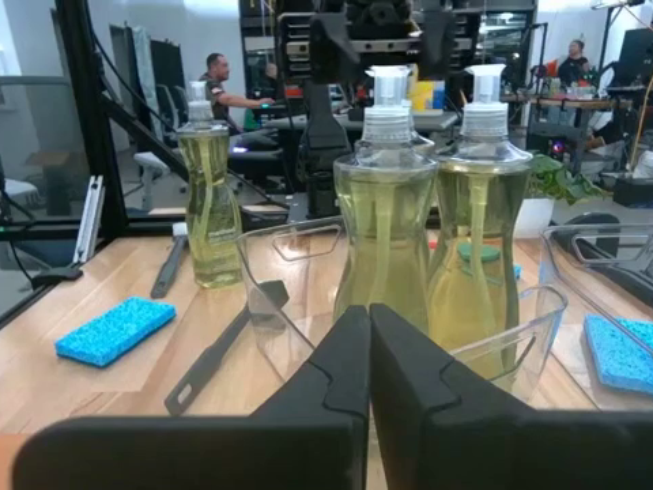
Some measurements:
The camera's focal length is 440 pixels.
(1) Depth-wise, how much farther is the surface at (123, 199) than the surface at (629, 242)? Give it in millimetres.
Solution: The gap is 125 millimetres.
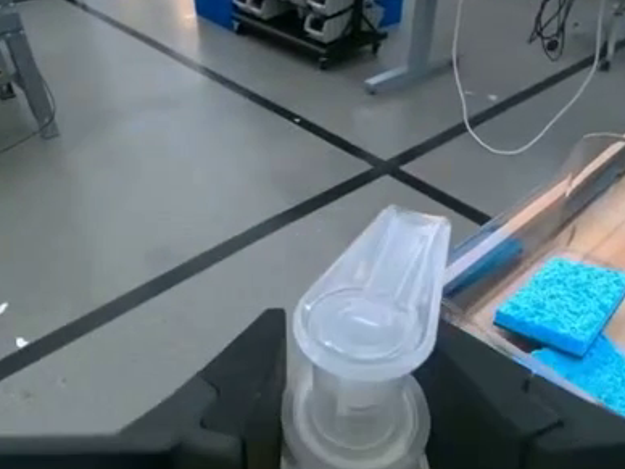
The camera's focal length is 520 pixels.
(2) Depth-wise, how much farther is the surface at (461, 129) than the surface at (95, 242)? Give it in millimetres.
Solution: The gap is 625 millimetres.
